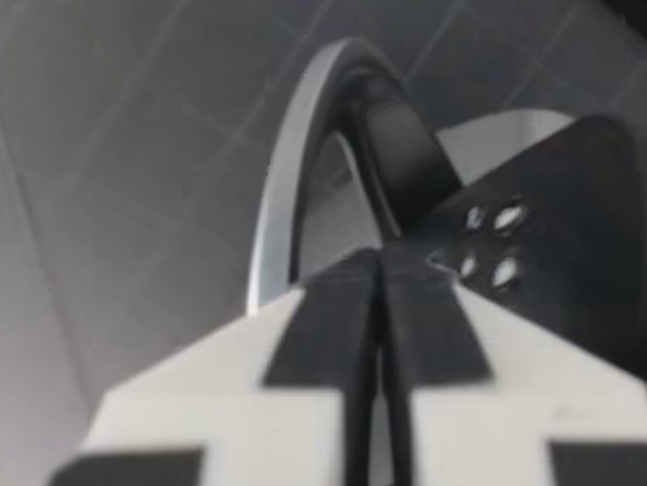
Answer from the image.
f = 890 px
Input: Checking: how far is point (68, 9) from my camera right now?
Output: 34.5 centimeters
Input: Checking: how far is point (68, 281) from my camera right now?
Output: 38.6 centimeters
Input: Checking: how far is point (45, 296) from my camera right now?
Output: 38.5 centimeters
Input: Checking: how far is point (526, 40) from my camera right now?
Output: 38.6 centimeters
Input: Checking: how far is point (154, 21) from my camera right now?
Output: 35.5 centimeters
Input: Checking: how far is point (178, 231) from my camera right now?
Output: 39.1 centimeters
